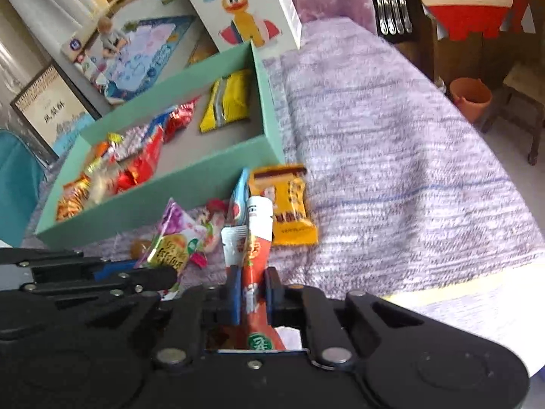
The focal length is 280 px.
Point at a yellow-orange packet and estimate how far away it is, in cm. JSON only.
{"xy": [287, 205], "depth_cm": 22.1}
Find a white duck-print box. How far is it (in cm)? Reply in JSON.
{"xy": [242, 3], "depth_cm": 36.5}
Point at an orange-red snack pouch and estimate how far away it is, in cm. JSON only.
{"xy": [255, 250], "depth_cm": 14.1}
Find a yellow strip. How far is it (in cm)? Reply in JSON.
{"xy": [469, 289], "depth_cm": 15.1}
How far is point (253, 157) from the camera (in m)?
0.246
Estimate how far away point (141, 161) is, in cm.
34.9
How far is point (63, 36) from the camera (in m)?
0.444
